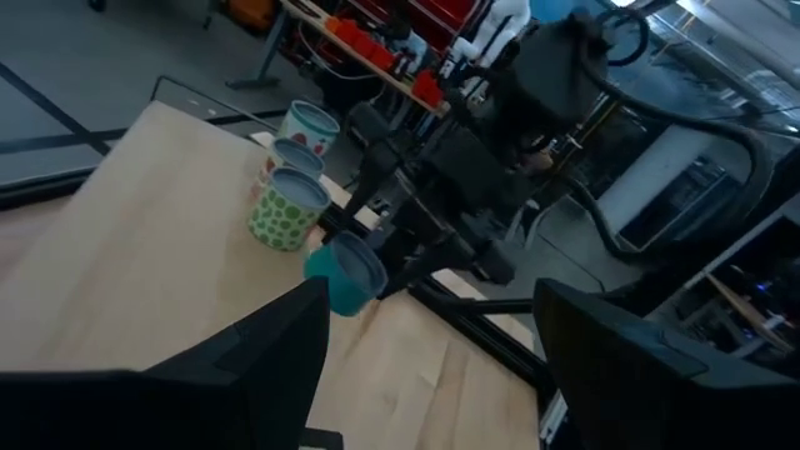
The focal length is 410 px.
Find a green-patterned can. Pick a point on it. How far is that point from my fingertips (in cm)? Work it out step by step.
Where the fingertips would meet: pixel (440, 299), depth ~ 11.0 cm
Green-patterned can: pixel (293, 204), depth ~ 37.4 cm
Ahead = object depth - fingertip depth = 37.4 - 11.0 = 26.4 cm
Right of the fingertips ~ -11.1 cm
Down from the fingertips ~ -4.2 cm
Straight-line distance = sqrt(ahead**2 + right**2 + down**2) = sqrt(26.4**2 + (-11.1)**2 + (-4.2)**2) = 28.9 cm
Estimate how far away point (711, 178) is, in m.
4.801
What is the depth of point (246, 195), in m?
0.439
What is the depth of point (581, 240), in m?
5.157
